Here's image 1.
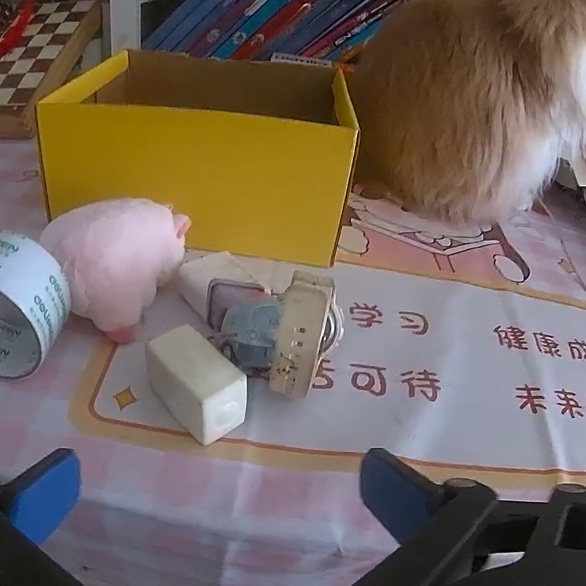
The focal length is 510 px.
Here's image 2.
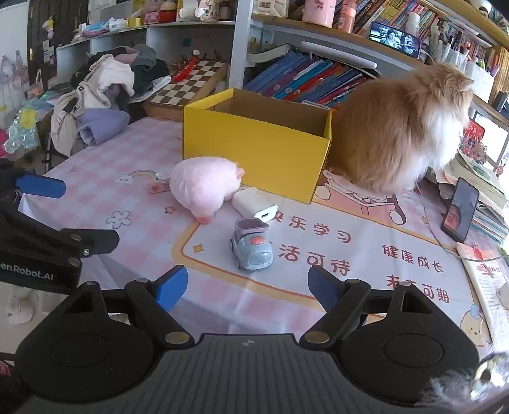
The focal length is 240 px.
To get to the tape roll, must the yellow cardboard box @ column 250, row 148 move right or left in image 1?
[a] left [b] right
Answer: a
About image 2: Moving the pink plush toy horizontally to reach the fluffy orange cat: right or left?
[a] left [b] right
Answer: b
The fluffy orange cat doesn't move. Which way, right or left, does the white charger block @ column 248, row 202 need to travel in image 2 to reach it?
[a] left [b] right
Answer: b
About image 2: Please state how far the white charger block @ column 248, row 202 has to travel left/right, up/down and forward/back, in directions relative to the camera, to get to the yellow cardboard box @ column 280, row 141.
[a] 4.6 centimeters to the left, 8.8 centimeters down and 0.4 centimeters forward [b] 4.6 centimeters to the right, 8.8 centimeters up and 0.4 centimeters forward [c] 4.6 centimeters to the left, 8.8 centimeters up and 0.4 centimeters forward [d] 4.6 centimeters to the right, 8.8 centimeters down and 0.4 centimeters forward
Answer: b
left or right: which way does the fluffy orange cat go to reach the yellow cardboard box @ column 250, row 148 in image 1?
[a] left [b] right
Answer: a
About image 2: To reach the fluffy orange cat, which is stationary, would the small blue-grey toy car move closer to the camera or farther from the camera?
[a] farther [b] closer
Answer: a
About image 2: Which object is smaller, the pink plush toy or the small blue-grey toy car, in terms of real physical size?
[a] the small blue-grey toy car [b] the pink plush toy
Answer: a
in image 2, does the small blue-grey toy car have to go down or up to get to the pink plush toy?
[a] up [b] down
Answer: a
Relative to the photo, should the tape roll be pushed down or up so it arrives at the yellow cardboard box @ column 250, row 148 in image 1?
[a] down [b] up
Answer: b
